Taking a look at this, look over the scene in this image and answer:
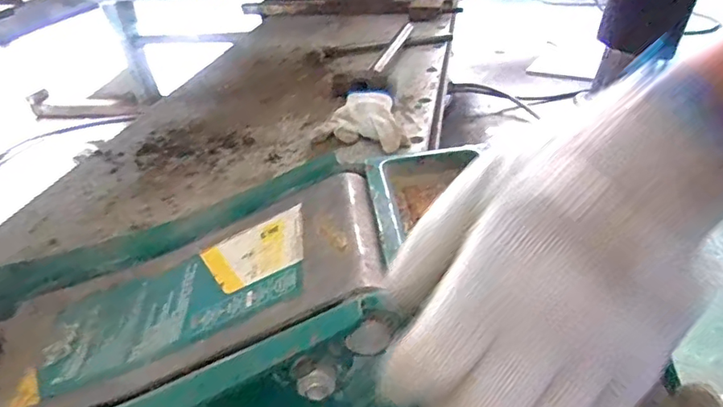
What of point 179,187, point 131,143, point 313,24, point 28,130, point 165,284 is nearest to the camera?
point 165,284

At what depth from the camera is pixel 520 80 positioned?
2302 millimetres

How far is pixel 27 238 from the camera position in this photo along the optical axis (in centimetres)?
64.0

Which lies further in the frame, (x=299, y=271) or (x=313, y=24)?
(x=313, y=24)

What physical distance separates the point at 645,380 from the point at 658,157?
7.9 cm

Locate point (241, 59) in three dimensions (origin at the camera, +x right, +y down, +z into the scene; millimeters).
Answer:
(-276, -336, 1252)

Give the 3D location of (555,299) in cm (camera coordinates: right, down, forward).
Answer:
(6.2, 3.0, 16.3)

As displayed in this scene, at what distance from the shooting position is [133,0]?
7.192ft

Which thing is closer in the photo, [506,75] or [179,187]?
[179,187]

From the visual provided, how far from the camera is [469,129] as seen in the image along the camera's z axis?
2146 mm

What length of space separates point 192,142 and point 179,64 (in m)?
1.72

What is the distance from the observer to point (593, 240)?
15.8 centimetres

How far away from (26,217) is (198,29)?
1.76m

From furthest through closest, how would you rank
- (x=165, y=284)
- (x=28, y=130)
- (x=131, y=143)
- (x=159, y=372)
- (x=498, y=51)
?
(x=498, y=51)
(x=28, y=130)
(x=131, y=143)
(x=165, y=284)
(x=159, y=372)

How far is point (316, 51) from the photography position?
3.456 ft

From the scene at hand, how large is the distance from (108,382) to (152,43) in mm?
2202

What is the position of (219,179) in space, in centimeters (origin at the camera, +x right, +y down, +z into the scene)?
(-18.2, -3.2, 70.7)

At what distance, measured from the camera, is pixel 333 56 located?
105.3 cm

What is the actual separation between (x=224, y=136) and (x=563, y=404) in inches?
28.35

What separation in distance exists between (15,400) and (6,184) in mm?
1933

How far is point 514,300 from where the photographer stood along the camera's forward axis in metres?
0.17

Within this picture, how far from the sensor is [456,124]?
2.17 meters

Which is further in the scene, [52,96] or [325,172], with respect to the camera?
[52,96]
